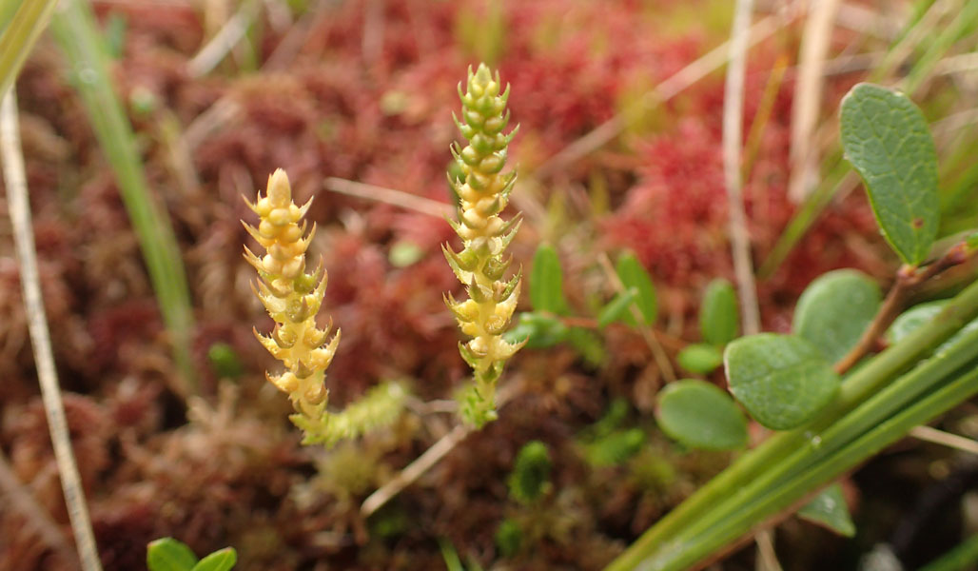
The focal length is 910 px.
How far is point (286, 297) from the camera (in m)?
0.060
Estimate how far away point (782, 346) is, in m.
0.073
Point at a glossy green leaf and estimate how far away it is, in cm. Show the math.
Pixel: (894, 166)
Opposite edges: (867, 83), (923, 259)
Size in pixels = √((923 - 867)² + (259 - 83)²) = 185 px
Real size ≈ 1.4 cm
Distance from the camera = focal length · real size / size in pixels = 910 · 1.4 / 185 = 6.9 cm
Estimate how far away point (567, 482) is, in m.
0.100
